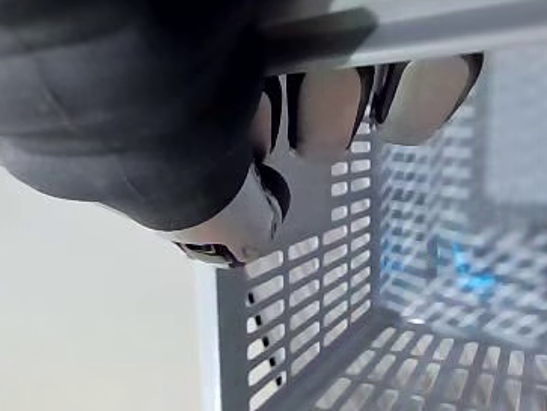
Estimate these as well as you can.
Could you check which is nearer to the camera, the spot at pixel (546, 348) or the spot at pixel (195, 100)?
Options: the spot at pixel (195, 100) | the spot at pixel (546, 348)
the spot at pixel (195, 100)

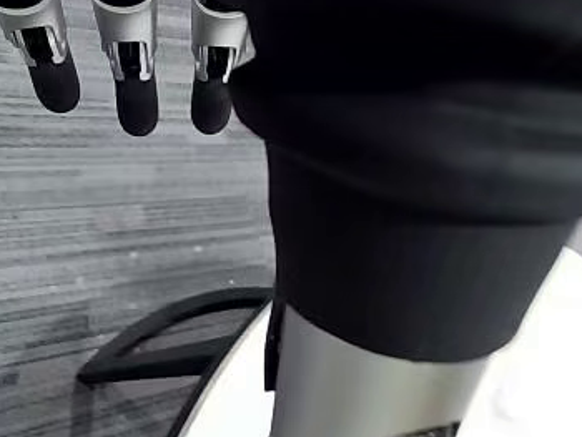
Could you check which is nearer to the camera, the spot at pixel (69, 208) or the spot at pixel (250, 231)?
Options: the spot at pixel (69, 208) | the spot at pixel (250, 231)
the spot at pixel (69, 208)

